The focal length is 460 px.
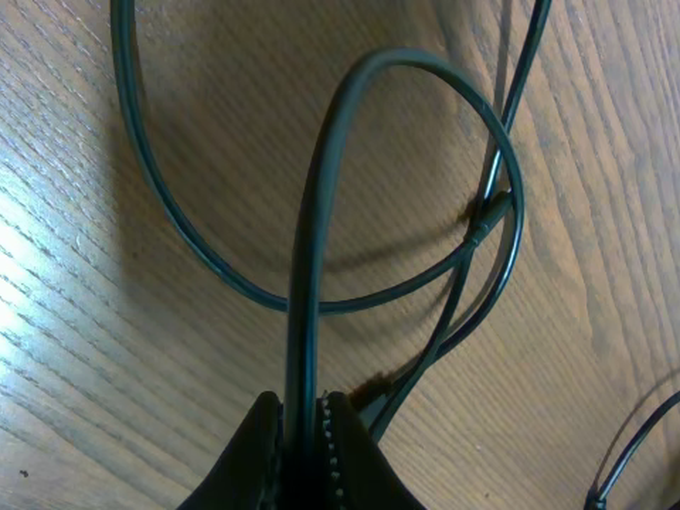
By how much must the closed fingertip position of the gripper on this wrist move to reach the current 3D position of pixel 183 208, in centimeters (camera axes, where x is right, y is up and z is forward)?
(-4.0, 4.8, 4.4)

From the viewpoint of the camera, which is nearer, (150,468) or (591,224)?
(150,468)

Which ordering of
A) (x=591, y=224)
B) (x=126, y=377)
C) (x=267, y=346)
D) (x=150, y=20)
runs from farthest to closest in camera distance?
(x=591, y=224)
(x=267, y=346)
(x=126, y=377)
(x=150, y=20)

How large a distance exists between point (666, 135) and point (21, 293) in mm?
287

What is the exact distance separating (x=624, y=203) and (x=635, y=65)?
0.065 meters

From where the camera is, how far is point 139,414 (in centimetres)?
15.2

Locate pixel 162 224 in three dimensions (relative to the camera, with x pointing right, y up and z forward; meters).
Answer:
(-0.055, 0.009, 0.137)

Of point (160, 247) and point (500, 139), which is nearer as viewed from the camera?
point (160, 247)

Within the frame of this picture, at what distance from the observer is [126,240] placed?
0.439ft

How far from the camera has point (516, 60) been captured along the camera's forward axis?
0.599ft

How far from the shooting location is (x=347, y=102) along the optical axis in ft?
0.494

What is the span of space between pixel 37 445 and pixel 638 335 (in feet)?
1.012

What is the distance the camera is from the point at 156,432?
15.7 cm

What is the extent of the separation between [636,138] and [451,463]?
18.3cm

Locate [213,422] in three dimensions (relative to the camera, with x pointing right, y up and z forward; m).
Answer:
(-0.047, -0.062, 0.167)

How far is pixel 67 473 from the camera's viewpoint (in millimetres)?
146

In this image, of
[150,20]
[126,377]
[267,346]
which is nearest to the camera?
[150,20]

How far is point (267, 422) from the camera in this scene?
0.253 ft

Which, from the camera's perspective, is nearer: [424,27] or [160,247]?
[160,247]

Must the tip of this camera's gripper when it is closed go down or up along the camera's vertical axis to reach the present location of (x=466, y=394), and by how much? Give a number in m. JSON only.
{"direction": "down", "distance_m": 0.034}

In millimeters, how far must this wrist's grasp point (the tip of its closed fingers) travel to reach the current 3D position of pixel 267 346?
75

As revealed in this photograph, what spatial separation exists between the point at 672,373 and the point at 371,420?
236 millimetres

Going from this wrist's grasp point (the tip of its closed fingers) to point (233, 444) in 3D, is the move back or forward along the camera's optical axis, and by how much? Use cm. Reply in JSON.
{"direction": "back", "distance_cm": 2.5}

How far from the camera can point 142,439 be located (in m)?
0.155

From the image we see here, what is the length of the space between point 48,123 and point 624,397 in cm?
33.6

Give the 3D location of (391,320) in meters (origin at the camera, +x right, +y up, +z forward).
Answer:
(0.021, -0.027, 0.192)

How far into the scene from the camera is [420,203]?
0.594 ft
